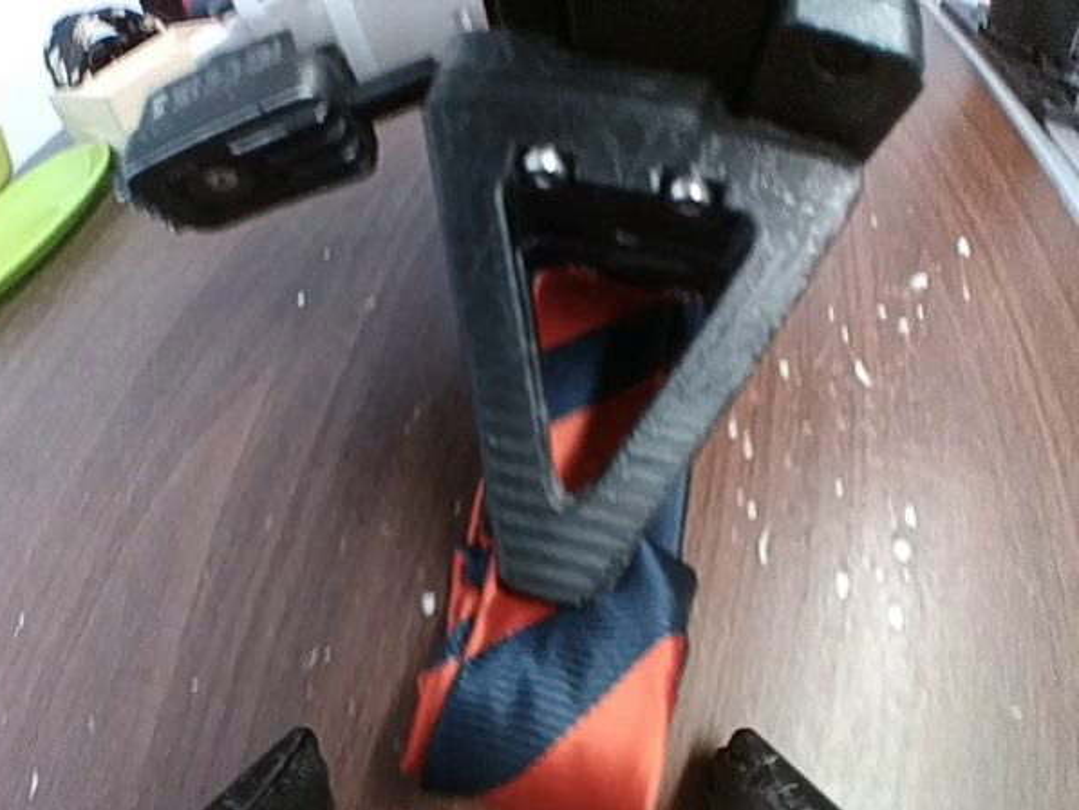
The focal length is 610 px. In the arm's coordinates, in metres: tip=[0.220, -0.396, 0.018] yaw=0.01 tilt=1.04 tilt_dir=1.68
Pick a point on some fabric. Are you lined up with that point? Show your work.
Fabric: pixel (546, 700)
Where the gripper would land if lowered vertically: (522, 767)
Offset right in the image ≈ 0.006 m
Offset up in the image ≈ 0.007 m
Image right, in the arm's axes = (cos(yaw), sin(yaw)) = (cos(0.01), sin(0.01)) = (1.000, 0.010)
Image up, in the arm's axes = (-sin(yaw), cos(yaw)) = (-0.010, 1.000)
Move = offset right × image right + offset up × image up = 0.006 × (1.000, 0.010) + 0.007 × (-0.010, 1.000) = (0.006, 0.007) m
Goal = tip + move = (0.220, -0.396) + (0.006, 0.007) = (0.226, -0.389) m
Distance to move = √(0.006² + 0.007²) = 0.009 m
Lined up (within 0.02 m)? 0.009 < 0.02, so yes
